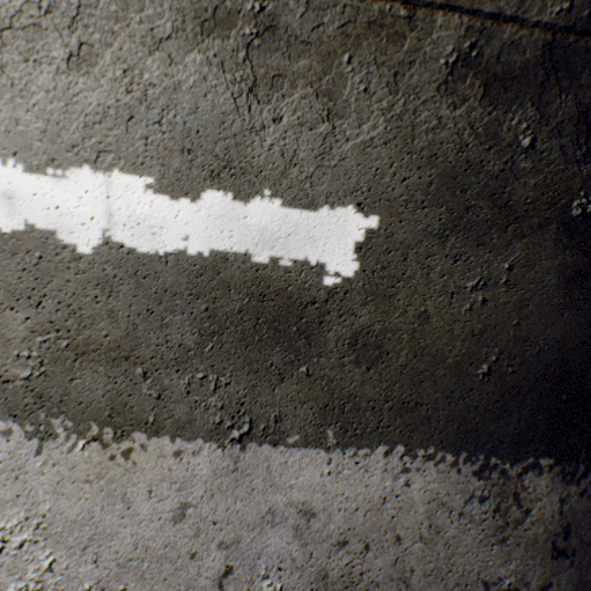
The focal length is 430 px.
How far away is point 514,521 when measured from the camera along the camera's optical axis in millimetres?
1129

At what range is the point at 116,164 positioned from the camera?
0.77m

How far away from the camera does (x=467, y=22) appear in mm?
800

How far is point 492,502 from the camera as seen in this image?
1108mm

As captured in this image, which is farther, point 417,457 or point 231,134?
point 417,457

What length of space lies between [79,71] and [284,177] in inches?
16.9

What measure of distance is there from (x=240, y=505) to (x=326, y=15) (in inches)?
39.6

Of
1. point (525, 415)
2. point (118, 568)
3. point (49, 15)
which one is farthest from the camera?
point (525, 415)

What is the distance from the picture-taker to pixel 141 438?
0.91 metres

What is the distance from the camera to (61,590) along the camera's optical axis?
0.94m

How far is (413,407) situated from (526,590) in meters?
0.54

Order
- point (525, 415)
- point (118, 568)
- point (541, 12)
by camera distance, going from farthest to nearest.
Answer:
1. point (525, 415)
2. point (118, 568)
3. point (541, 12)

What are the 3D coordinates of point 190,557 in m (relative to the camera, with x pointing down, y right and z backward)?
(0.56, -0.24, -0.99)

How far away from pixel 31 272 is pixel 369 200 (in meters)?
0.68

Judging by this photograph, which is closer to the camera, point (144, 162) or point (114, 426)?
point (144, 162)

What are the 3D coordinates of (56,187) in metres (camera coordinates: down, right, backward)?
(-0.21, -0.46, -0.76)

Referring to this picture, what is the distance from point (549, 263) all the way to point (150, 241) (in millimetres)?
843

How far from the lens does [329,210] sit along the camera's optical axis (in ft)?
2.86

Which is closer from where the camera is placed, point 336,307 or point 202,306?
point 202,306

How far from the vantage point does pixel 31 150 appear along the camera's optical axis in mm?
730

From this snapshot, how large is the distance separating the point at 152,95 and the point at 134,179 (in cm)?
16

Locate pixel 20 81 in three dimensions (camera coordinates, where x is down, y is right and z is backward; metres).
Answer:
(-0.39, -0.50, -0.69)

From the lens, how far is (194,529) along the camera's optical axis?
97 cm
